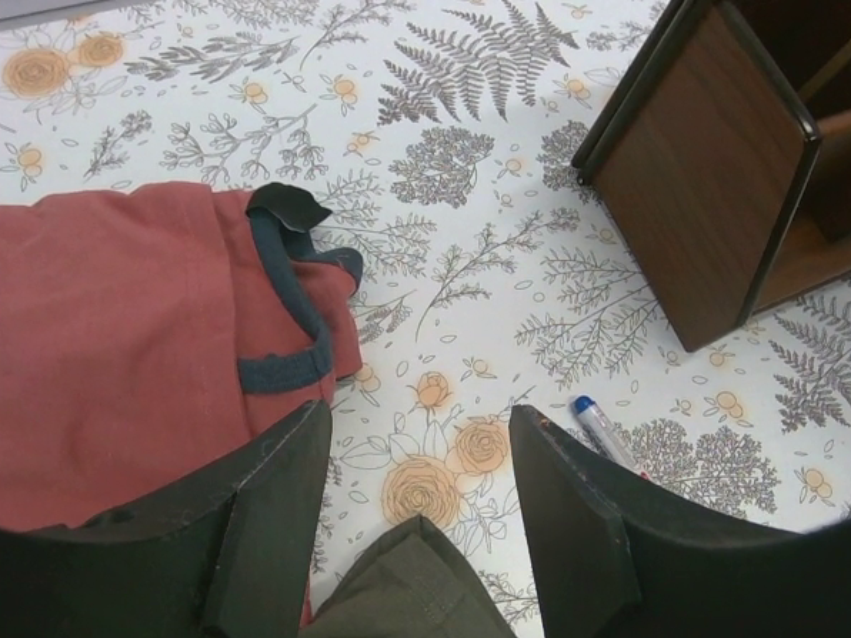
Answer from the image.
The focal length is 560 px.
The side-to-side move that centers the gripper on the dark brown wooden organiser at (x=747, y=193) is 14.1 cm to the right.
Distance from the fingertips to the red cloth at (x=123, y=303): 18.8 cm.
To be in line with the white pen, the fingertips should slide 8.6 cm to the right.
